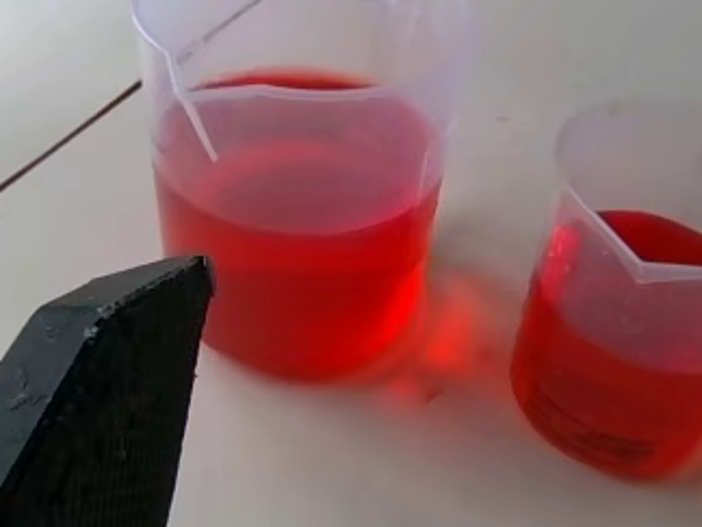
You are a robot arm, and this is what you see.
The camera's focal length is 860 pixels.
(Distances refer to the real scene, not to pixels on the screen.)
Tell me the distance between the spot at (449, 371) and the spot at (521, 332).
3.1 cm.
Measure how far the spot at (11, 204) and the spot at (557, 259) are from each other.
19.7 cm.
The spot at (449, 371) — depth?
27.3 cm.
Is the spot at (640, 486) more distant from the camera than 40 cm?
No.
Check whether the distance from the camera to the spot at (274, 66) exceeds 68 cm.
No.
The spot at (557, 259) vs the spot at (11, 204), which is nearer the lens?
The spot at (557, 259).
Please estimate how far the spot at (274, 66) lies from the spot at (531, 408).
13.5 cm.
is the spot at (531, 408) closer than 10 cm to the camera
No.
